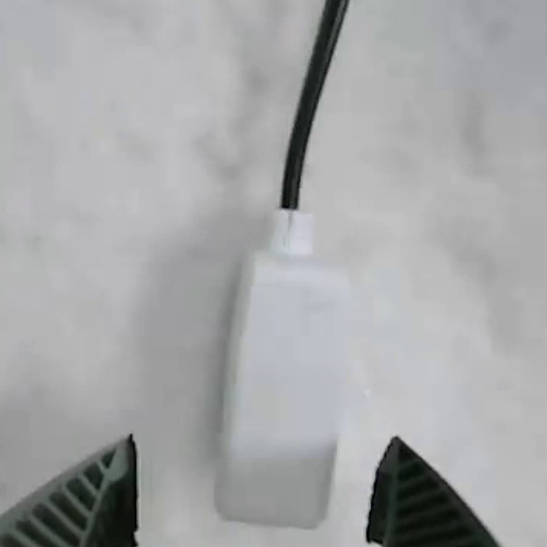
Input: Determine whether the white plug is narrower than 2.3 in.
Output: yep
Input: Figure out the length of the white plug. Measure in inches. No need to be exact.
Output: approximately 3 in
